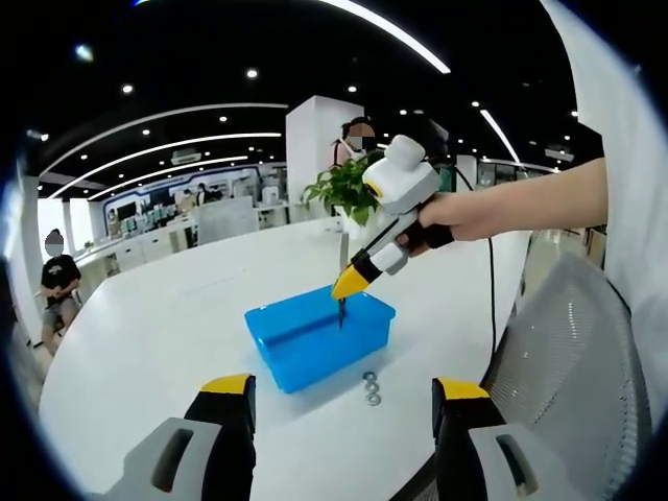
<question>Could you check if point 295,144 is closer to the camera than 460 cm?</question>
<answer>yes</answer>
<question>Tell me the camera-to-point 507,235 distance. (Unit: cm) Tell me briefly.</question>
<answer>The distance from the camera to point 507,235 is 93.8 cm.</answer>
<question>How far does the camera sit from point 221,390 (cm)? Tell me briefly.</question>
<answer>Point 221,390 sits 8.3 cm from the camera.</answer>
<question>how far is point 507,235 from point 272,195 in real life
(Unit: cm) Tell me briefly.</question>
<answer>From point 272,195 to point 507,235 it is 322.0 cm.</answer>
